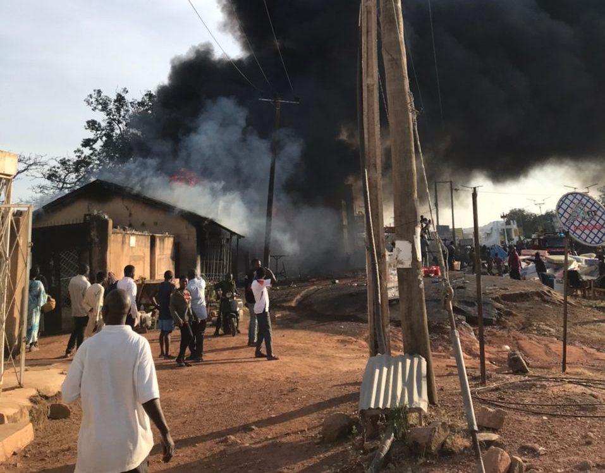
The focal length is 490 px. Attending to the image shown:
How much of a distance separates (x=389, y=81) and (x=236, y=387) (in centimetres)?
458

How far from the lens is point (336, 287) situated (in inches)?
678

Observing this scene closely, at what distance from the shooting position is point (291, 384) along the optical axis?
269 inches

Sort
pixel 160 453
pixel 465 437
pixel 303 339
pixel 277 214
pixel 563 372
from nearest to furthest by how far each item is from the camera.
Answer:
pixel 465 437, pixel 160 453, pixel 563 372, pixel 303 339, pixel 277 214

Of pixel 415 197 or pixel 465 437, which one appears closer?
pixel 465 437

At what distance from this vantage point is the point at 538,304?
46.1ft

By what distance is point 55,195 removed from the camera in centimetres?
2719

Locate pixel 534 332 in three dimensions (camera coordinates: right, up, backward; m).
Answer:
(5.69, -2.37, -11.95)

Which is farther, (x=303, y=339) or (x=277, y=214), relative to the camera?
(x=277, y=214)

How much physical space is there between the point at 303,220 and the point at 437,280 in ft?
48.2

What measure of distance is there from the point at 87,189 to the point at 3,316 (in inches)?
595

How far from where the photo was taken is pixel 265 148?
28000 millimetres

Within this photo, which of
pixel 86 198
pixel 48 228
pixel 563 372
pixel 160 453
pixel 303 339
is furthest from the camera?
pixel 86 198

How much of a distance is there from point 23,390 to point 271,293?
43.3 feet

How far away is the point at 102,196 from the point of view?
19953 millimetres

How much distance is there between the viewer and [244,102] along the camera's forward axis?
2966 cm

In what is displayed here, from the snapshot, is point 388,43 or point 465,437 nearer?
point 465,437

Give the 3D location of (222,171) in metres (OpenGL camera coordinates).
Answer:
(-4.36, 3.55, -26.67)

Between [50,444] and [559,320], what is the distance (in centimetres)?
1209

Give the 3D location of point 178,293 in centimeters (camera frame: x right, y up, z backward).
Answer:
(-207, -95, -814)

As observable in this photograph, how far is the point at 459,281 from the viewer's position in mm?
14984

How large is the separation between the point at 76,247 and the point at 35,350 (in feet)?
12.1

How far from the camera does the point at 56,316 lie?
1241 centimetres
